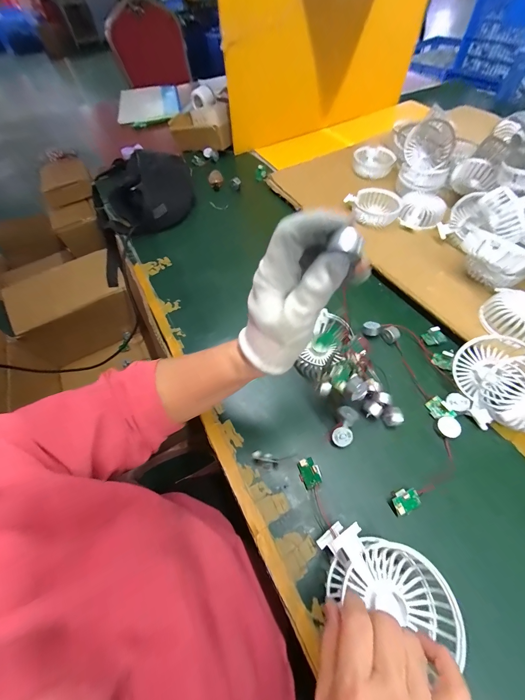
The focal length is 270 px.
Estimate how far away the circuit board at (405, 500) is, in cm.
29.0
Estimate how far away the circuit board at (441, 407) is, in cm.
34.3
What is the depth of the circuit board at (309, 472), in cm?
30.8
